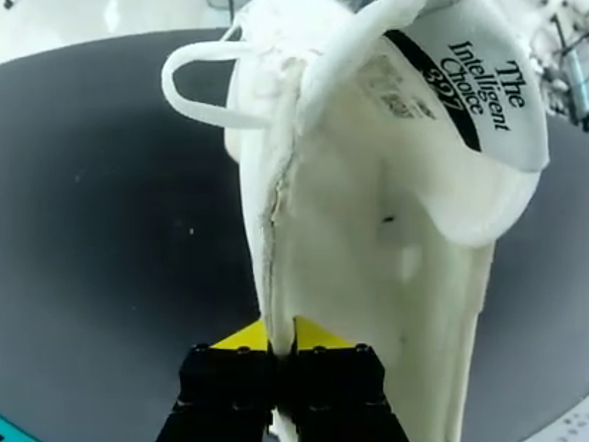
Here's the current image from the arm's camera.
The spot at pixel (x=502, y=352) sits 21.0 cm from the camera.
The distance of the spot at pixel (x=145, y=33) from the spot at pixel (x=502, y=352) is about 41.1 cm.
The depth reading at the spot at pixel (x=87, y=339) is 17.6 cm.
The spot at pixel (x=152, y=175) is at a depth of 18.2 cm.
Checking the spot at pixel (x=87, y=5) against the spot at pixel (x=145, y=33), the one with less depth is the spot at pixel (x=145, y=33).
